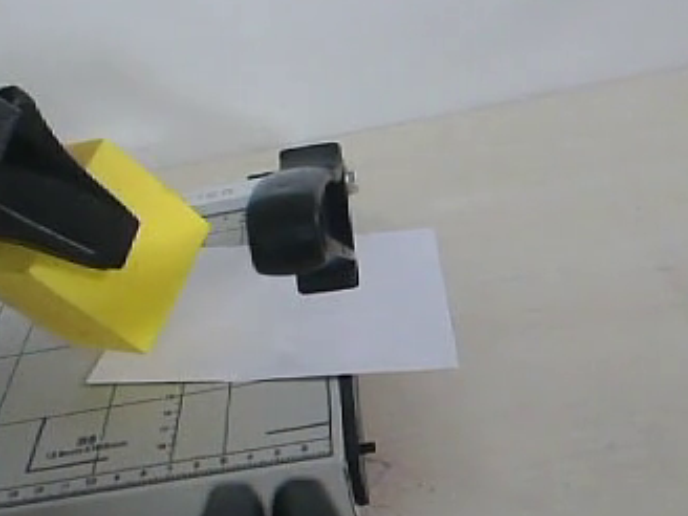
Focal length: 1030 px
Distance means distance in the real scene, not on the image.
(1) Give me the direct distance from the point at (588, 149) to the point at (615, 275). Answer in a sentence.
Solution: The distance separating the point at (588, 149) and the point at (615, 275) is roughly 13.2cm.
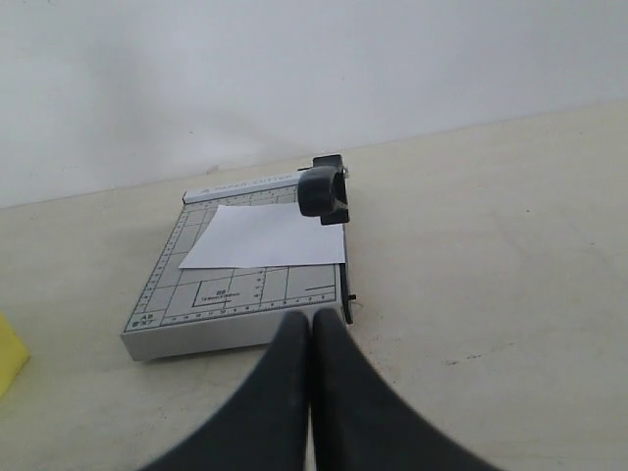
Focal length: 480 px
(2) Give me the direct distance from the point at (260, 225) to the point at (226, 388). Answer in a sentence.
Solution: The distance separating the point at (260, 225) and the point at (226, 388) is roughly 16.8cm.
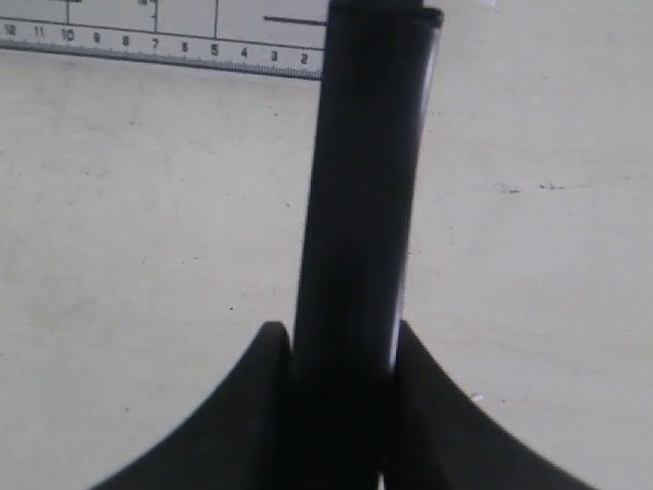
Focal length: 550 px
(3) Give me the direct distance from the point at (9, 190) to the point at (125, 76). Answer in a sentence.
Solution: The distance separating the point at (9, 190) and the point at (125, 76) is roughly 7.4cm.
